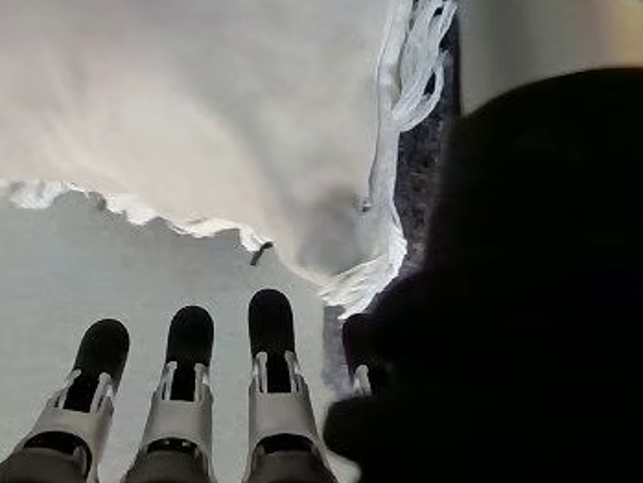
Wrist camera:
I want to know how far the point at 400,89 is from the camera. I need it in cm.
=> 22.0 cm
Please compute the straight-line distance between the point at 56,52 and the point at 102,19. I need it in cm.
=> 4.3 cm
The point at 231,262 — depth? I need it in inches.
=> 22.9 in
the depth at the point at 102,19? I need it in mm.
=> 226 mm
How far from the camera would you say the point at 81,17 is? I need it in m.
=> 0.232 m
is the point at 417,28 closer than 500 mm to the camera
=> yep
